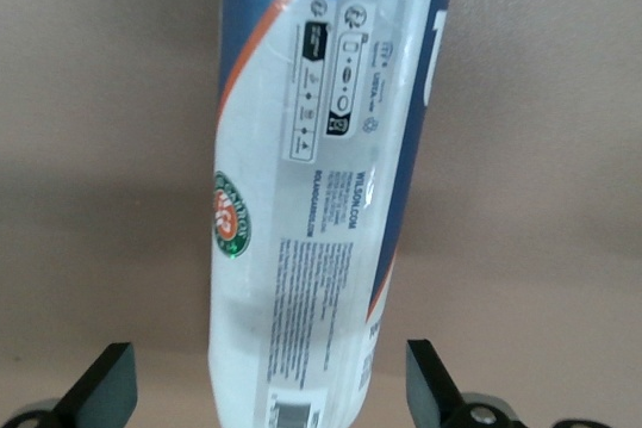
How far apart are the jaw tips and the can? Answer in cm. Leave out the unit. 6.2
